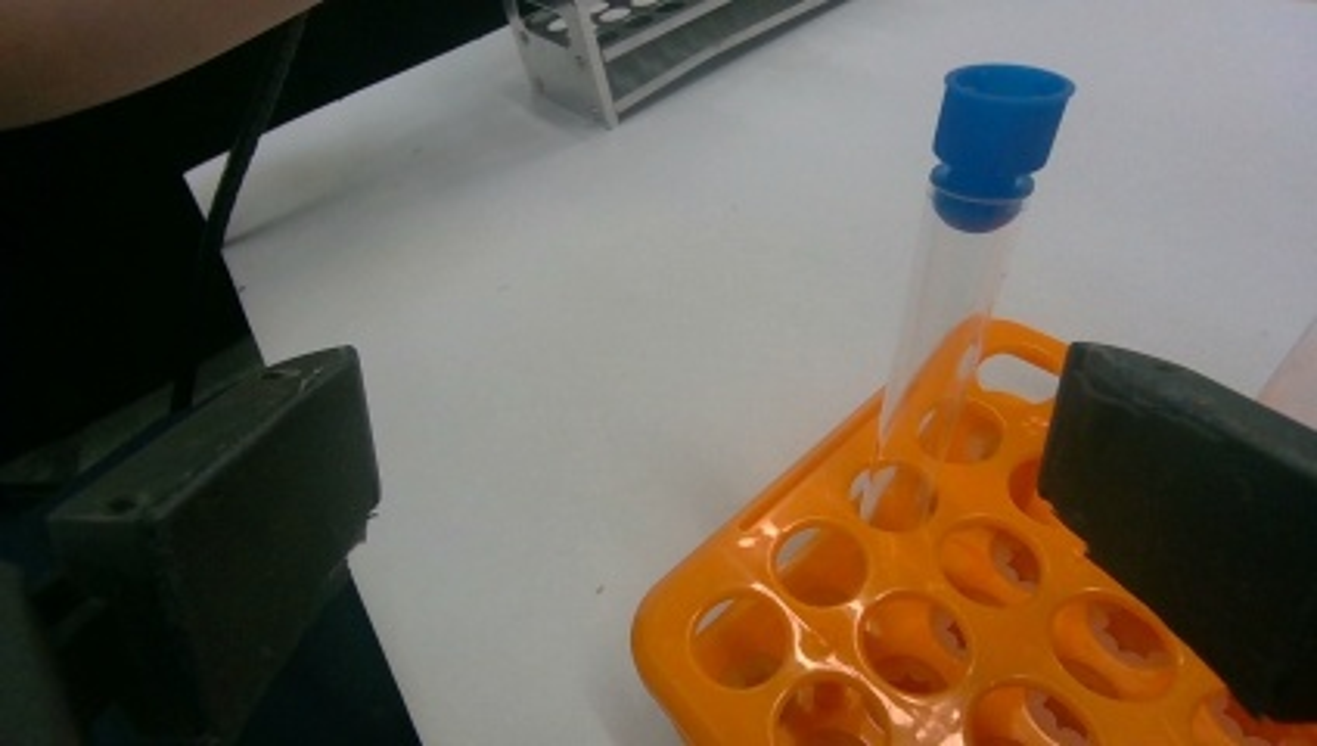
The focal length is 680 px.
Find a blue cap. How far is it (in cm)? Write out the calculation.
Position in the image: (1004, 101)
Edge pixels: (983, 230), (1013, 65)
Size in the image = sqrt((1013 - 983)**2 + (230 - 65)**2) = 168 px
Actual size ~ 2.3 cm
Depth = focal length * actual size / size in the image = 680 * 2.3 / 168 = 9.3 cm
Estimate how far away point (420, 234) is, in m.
0.357
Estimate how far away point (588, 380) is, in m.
0.255
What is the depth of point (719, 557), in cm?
14.2
